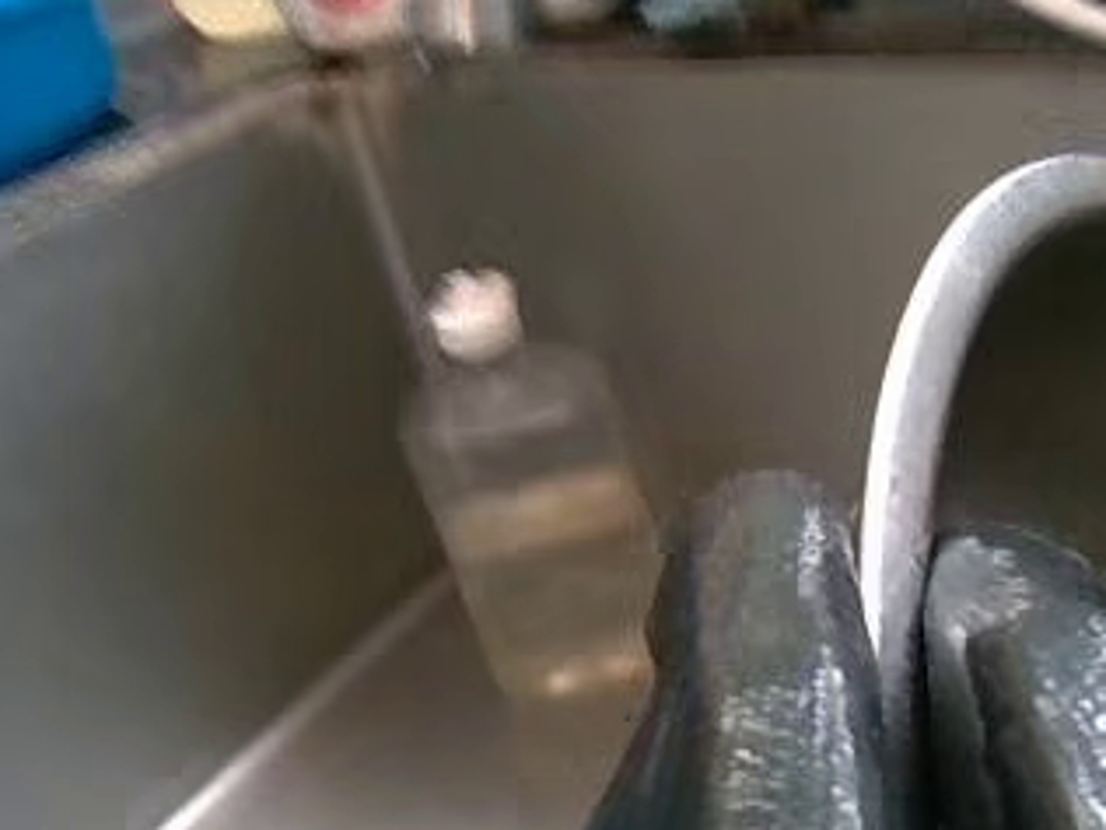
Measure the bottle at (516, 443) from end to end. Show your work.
Actual span ≈ 16.7 cm
Edges: (461, 275), (599, 691)
Apparent span = √((599 − 461)² + (691 − 275)²) = 438 px
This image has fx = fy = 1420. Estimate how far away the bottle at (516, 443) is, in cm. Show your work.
Depth = focal length × actual span ÷ apparent span = 1420 × 16.7 ÷ 438 = 54.1 cm
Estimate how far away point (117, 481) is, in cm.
48.4
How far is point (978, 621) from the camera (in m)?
0.079
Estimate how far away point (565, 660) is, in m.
0.548
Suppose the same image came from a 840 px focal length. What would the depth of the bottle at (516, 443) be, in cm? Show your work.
Depth = focal length × actual span ÷ apparent span = 840 × 16.7 ÷ 438 = 32.0 cm
